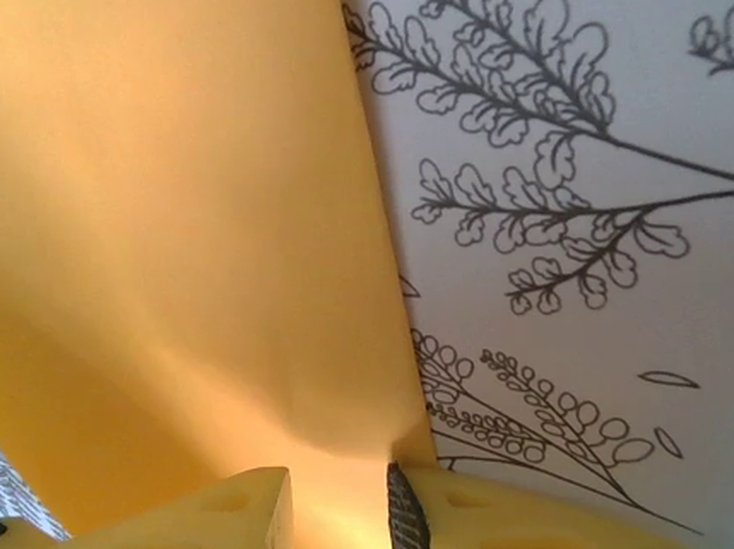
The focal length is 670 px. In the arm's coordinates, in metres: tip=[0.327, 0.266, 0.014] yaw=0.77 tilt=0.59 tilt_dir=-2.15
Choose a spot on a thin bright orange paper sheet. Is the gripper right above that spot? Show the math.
Thin bright orange paper sheet: pixel (94, 29)
Spot straight below the gripper: (360, 480)
Error right in the picture: about -0.036 m
Error up in the picture: about 0.059 m
Picture right, in the arm's axes = (cos(yaw), sin(yaw)) = (cos(0.77), sin(0.77)) = (0.718, 0.696)
Picture up, in the arm's axes = (-sin(yaw), cos(yaw)) = (-0.696, 0.718)
Move = error right * picture right + error up * picture up = -0.036 * (0.718, 0.696) + 0.059 * (-0.696, 0.718) = (-0.067, 0.017) m
New position = tip + move = (0.327, 0.266) + (-0.067, 0.017) = (0.260, 0.283) m
Distance to move = sqrt((-0.067)^2 + 0.017^2) = 0.069 m
Lined up (within 0.02 m)? 0.069 >= 0.02, so no
